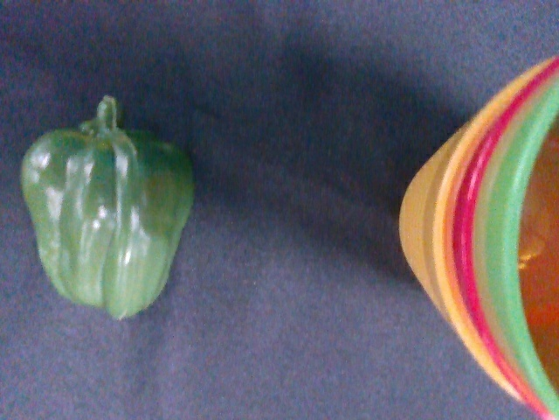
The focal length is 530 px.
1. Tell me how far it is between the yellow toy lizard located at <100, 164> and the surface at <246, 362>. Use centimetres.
The camera can't see the yellow toy lizard from here.
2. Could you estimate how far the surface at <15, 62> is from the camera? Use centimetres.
Maybe 18.9 centimetres.
